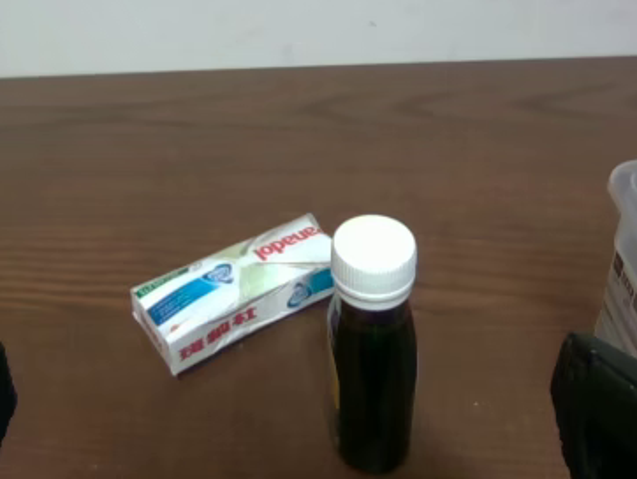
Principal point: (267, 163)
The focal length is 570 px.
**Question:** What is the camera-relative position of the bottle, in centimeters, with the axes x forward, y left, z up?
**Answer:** 20.2, -3.7, -6.1

